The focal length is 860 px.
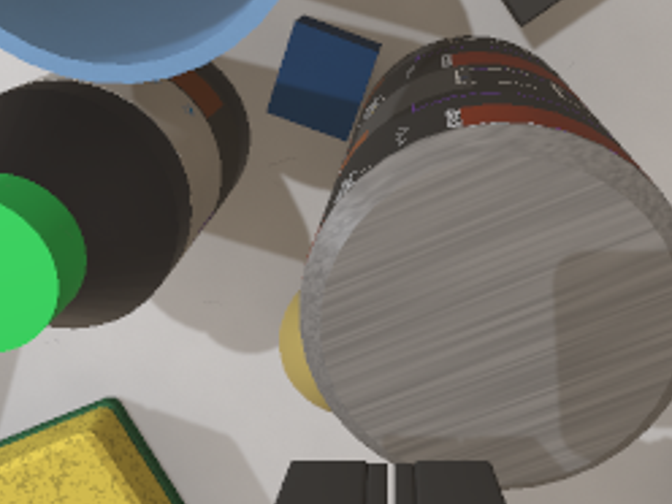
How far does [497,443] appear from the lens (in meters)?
0.143

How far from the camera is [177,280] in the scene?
0.899 ft

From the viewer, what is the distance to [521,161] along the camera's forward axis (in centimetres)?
12.6

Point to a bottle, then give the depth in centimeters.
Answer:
[63, 204], 16.3 centimeters

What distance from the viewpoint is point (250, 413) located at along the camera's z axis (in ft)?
0.947

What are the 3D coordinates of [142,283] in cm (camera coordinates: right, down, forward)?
(-4.0, 0.6, 18.3)

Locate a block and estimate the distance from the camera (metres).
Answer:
(323, 77), 0.229 metres

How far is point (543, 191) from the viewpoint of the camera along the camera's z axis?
0.127 metres

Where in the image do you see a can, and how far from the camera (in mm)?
(494, 275), 132 mm

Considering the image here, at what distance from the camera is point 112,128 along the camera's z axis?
175 millimetres

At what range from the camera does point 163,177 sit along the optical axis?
179 mm

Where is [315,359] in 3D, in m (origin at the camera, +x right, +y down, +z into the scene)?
(-0.003, 0.018, 0.143)

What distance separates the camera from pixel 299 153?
25.5cm
